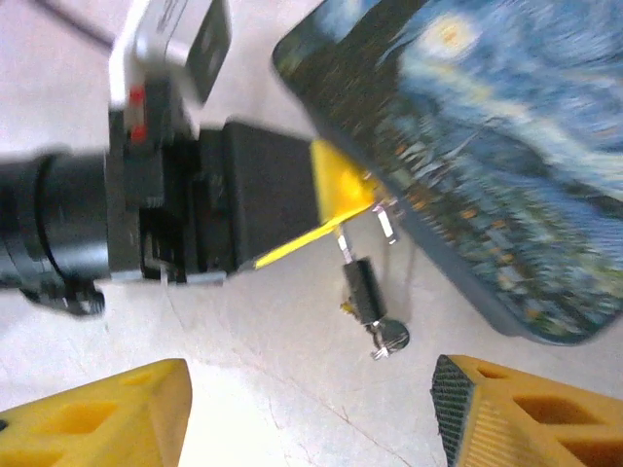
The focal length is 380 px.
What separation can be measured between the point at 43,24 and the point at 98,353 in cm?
32.9

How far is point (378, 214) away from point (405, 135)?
2.93 inches

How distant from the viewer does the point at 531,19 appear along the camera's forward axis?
5.69 inches

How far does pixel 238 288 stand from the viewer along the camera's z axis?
0.780ft

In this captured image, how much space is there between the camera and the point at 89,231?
137 millimetres

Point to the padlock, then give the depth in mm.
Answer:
[361, 284], 186 mm

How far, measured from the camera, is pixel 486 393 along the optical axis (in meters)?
0.070

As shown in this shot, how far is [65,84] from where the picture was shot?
338 mm

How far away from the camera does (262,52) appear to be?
0.278 m

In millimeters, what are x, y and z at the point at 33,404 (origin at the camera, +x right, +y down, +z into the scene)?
(-50, 31, 69)

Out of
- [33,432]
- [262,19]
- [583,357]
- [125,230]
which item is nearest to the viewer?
[33,432]

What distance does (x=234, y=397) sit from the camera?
0.222 m

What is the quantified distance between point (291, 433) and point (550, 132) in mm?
187

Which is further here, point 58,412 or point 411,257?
point 411,257

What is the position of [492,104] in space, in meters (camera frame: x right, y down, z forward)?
(0.069, -0.049, 0.142)

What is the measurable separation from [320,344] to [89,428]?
15.3 cm

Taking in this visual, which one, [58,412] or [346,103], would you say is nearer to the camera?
[58,412]

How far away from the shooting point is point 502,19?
148 mm
